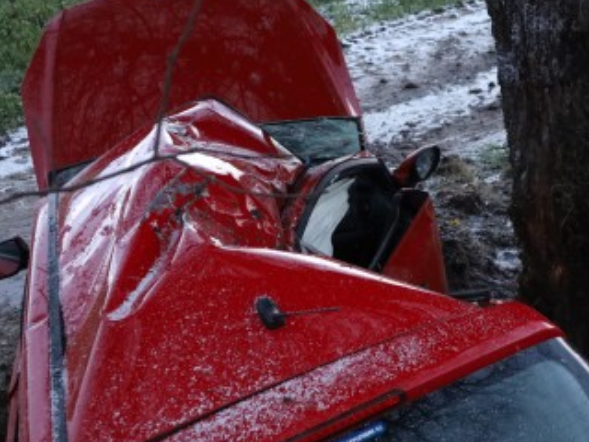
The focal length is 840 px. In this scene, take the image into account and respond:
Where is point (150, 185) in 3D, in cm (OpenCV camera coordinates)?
(-54, -13, 324)

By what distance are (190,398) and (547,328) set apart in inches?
37.3

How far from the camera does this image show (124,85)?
5.41 m

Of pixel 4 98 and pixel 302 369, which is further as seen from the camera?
pixel 4 98

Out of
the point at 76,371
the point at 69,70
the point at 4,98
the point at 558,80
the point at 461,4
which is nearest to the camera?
the point at 76,371

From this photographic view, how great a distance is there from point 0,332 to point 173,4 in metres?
2.41

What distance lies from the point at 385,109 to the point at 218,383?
276 inches

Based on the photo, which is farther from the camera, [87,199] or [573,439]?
[87,199]

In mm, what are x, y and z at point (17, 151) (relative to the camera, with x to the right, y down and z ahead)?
(-2772, -686, 8789)

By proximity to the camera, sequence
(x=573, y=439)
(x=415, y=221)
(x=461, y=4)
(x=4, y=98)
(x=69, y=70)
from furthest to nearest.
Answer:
(x=461, y=4), (x=4, y=98), (x=69, y=70), (x=415, y=221), (x=573, y=439)

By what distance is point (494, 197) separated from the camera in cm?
635

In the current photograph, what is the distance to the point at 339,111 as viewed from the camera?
5.49m

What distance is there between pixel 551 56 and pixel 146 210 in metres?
1.65

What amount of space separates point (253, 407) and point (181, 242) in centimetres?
95

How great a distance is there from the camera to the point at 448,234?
571 centimetres

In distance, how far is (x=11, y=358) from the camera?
5273 millimetres

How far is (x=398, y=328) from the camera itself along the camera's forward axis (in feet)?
7.37

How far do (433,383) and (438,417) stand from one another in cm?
10

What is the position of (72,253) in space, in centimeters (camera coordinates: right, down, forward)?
(-83, 13, 326)

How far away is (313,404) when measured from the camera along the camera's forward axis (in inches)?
74.8

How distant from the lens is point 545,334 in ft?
7.07

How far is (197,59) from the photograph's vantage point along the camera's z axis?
5.50 m
